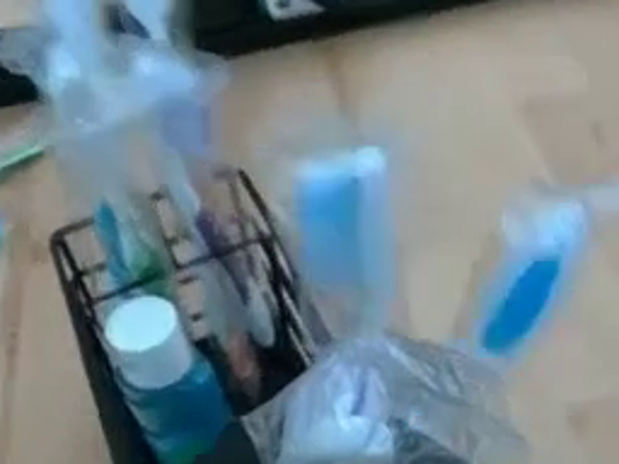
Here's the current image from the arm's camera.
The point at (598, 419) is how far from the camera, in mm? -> 313 mm
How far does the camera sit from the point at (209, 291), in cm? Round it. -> 27 cm
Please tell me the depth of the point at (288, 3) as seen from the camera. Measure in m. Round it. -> 0.53 m
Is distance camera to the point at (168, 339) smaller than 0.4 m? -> yep
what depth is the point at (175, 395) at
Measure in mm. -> 245 mm
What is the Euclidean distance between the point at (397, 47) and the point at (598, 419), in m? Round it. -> 0.29 m
